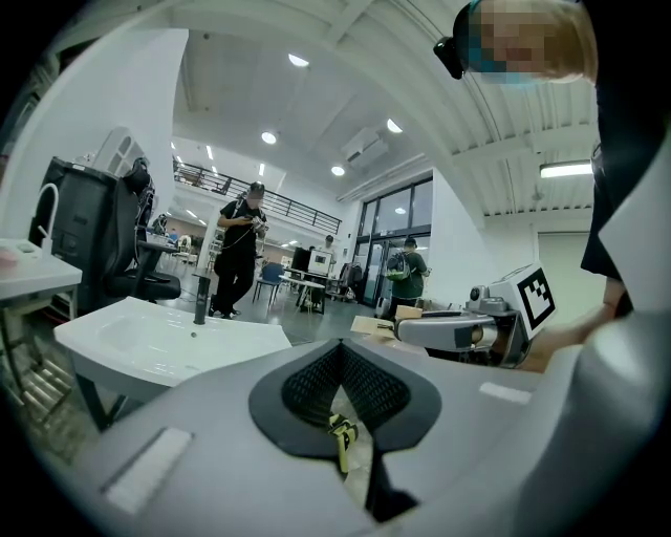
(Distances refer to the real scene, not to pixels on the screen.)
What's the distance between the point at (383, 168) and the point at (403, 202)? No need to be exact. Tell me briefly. 1.6 metres or so.
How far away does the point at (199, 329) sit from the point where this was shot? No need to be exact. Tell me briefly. 0.4 metres.
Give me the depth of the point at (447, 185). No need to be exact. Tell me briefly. Roughly 3.4 metres from the viewpoint.
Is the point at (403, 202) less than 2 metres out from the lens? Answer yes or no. no
